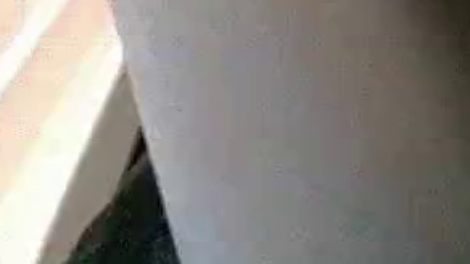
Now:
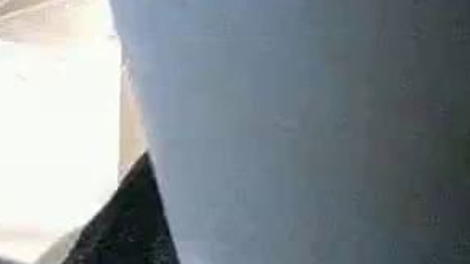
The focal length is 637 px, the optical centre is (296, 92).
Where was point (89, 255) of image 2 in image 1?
on the gripper
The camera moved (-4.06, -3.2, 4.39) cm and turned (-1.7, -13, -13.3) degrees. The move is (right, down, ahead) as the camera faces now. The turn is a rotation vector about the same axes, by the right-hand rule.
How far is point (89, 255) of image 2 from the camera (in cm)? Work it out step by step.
In image 1: it moves with the camera, so can't triangulate
Estimated depth ≈ 7.4 cm
